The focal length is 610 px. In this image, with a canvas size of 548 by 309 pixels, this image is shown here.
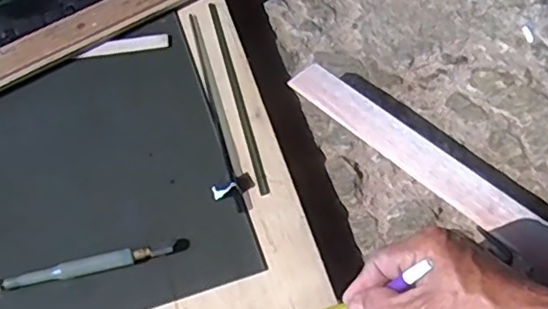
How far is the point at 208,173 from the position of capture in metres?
0.590

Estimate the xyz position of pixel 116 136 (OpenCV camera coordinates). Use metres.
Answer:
(-0.164, -0.019, 0.631)

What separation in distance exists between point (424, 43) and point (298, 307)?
386 mm

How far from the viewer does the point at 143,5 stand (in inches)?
28.04

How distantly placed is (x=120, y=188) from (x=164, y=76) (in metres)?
0.144

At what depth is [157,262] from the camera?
1.793 ft

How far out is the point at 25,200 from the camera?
1.994ft

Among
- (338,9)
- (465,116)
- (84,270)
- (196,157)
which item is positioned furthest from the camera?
(338,9)

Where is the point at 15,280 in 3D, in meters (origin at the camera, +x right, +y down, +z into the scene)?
(-0.226, 0.110, 0.529)

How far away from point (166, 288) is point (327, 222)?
17.2 centimetres

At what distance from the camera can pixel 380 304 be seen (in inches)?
16.57

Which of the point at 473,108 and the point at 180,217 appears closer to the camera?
the point at 180,217

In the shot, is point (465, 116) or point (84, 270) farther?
point (465, 116)

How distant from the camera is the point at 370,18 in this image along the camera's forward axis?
0.776 meters

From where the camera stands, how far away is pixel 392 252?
16.78 inches

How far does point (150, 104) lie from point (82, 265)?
0.194 m

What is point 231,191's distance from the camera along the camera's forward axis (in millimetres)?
572

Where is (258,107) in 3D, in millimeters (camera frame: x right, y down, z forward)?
(-17, -49, 639)

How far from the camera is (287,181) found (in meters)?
0.584

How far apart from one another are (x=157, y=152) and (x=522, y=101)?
40.2 centimetres

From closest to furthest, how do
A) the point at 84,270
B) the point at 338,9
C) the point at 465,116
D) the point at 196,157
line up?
the point at 84,270 → the point at 196,157 → the point at 465,116 → the point at 338,9

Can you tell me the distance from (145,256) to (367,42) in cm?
38.6

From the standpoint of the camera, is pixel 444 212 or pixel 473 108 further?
pixel 473 108
